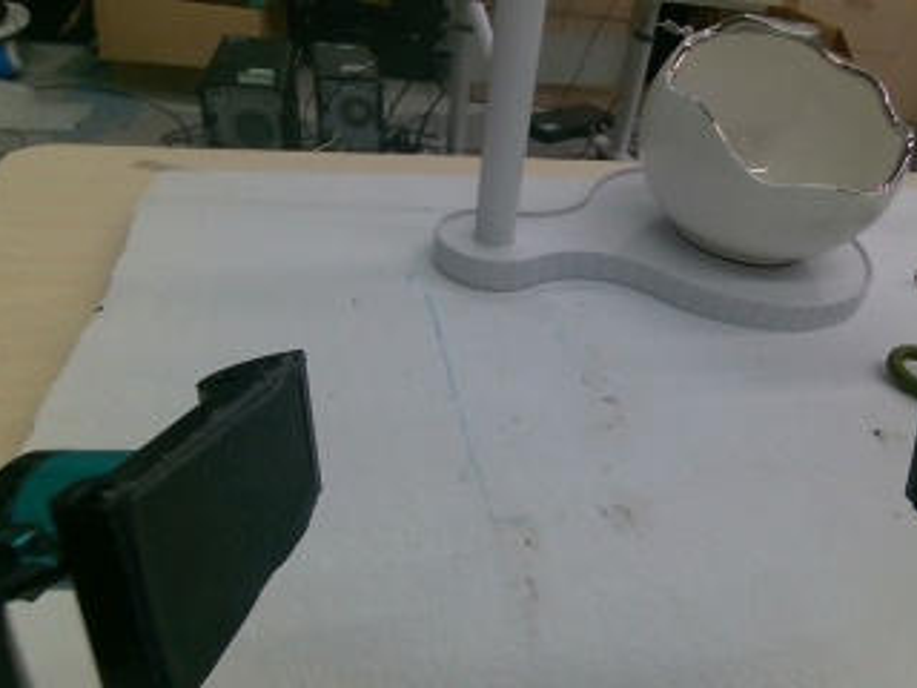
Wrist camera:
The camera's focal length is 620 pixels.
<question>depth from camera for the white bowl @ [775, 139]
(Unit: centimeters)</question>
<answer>In this image, the depth of the white bowl @ [775, 139] is roughly 36.8 centimeters.</answer>
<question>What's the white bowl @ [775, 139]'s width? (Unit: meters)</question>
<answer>The span of the white bowl @ [775, 139] from edge to edge is 0.123 meters.</answer>
